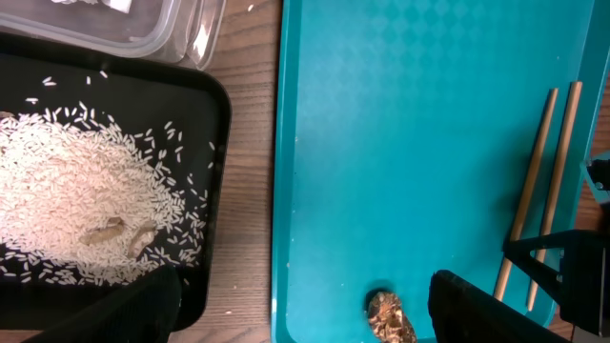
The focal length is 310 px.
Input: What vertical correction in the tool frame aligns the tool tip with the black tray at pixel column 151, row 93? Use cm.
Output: 2.5 centimeters up
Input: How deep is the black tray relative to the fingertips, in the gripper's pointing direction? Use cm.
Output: 15.7 centimeters
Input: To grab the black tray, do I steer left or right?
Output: left
